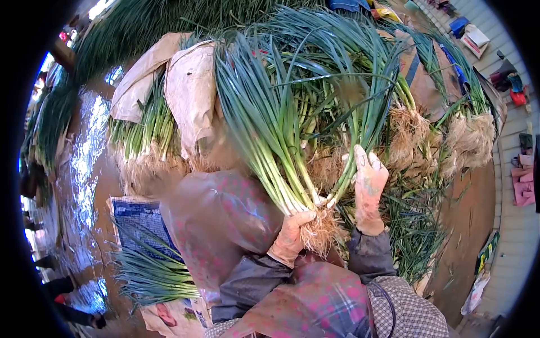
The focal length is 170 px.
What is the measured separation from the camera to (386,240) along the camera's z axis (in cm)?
28.6

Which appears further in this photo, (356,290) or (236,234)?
(236,234)

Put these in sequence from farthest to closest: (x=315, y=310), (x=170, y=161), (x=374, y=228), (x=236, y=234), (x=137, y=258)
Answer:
(x=137, y=258) → (x=170, y=161) → (x=236, y=234) → (x=374, y=228) → (x=315, y=310)

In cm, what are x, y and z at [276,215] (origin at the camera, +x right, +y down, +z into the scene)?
(-1.5, 9.2, 38.9)

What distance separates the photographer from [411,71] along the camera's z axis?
0.439 m

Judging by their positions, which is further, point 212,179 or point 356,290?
point 212,179

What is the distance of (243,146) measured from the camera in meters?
0.422

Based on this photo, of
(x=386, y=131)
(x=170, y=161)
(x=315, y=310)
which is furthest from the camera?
(x=170, y=161)

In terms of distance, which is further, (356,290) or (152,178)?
(152,178)

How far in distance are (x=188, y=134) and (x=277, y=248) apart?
1.329 ft

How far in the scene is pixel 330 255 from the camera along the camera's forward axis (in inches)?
16.91

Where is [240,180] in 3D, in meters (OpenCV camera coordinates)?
(-0.094, 0.010, 0.373)

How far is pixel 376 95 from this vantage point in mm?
287

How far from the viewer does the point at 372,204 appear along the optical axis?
0.930 feet

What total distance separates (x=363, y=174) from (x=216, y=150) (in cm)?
42.3

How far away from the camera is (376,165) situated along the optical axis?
28.8cm

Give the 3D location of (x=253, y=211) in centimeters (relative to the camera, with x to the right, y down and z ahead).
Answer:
(-6.1, 7.5, 35.1)

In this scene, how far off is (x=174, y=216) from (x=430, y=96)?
87.9 centimetres

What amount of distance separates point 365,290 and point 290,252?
176mm

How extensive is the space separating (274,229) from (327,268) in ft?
0.468

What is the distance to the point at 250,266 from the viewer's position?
314 millimetres

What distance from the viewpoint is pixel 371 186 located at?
28.1 cm

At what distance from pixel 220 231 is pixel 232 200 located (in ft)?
0.215
